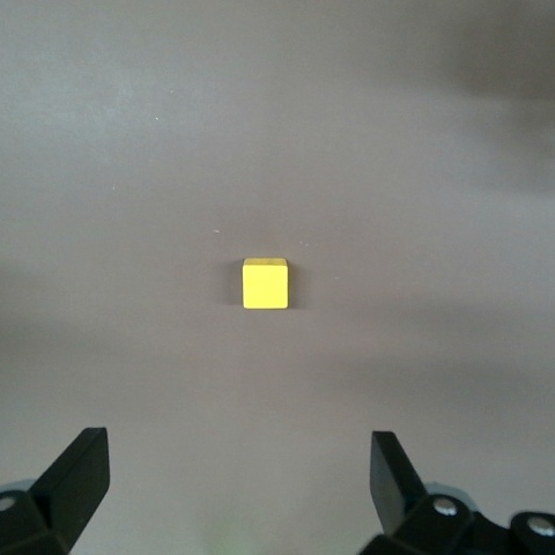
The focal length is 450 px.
- How far does the camera sit from the yellow block seen at column 264, row 274? A rough figure will do. Reply in plain English.
- Around 19 inches.
- As viewed from the wrist camera, by how much is the yellow block seen at column 264, row 274 above or below the gripper's line? A rough figure will do. Reply in plain English.
- Should be 1 inch up.
